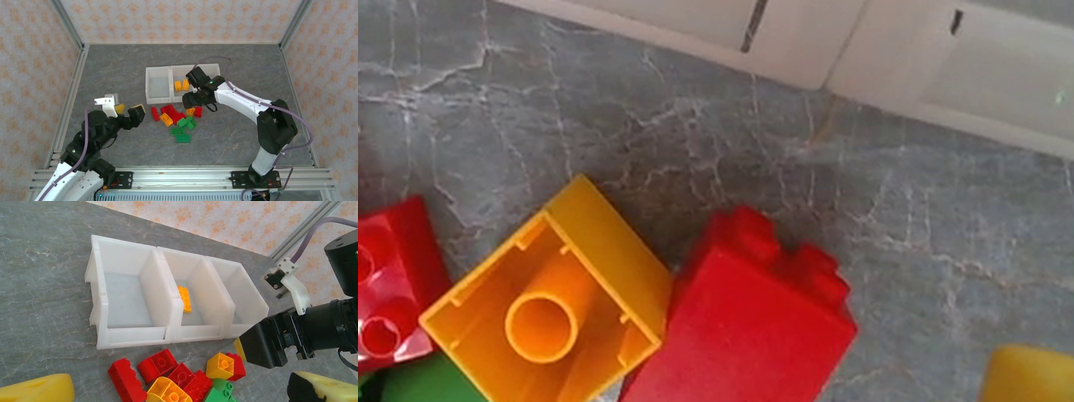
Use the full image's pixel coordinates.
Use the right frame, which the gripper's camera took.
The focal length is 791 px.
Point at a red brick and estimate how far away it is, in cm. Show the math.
Pixel: (738, 346)
Endpoints: (670, 302), (822, 391)
Apparent size = √((822 - 670)² + (391 - 302)²) = 176 px
Actual size ≈ 3.3 cm
Distance = focal length × actual size / apparent size = 791 × 3.3 / 176 = 14.8 cm
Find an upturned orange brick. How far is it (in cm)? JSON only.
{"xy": [548, 306], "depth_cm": 14.9}
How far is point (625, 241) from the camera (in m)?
0.164
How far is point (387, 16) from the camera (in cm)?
18.2
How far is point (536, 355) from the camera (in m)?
0.142
